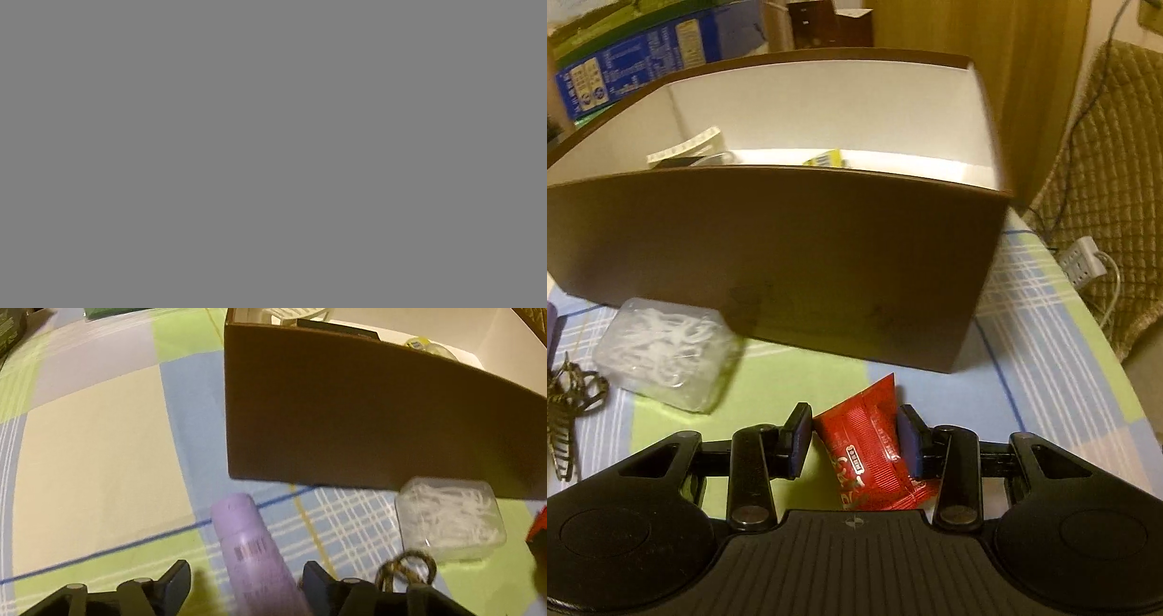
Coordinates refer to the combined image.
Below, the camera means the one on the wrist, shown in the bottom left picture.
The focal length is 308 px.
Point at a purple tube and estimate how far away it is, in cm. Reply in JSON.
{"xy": [258, 572], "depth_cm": 16.7}
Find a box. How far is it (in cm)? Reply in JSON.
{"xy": [377, 414], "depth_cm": 14.8}
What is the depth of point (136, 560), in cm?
18.7
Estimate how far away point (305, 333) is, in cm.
11.1
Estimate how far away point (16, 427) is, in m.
0.240
